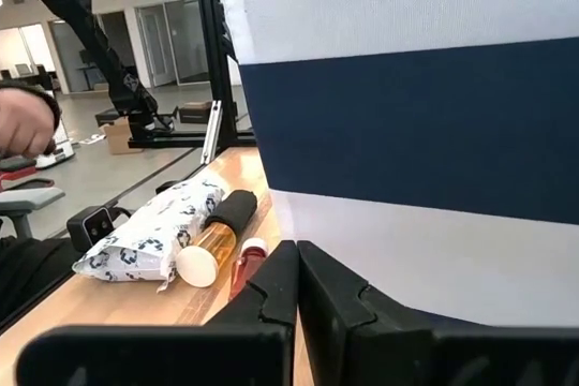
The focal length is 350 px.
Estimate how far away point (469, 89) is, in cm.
10.6
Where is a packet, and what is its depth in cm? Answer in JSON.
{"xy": [152, 241], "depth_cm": 35.3}
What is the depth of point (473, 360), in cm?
3.5
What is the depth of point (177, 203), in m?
0.438
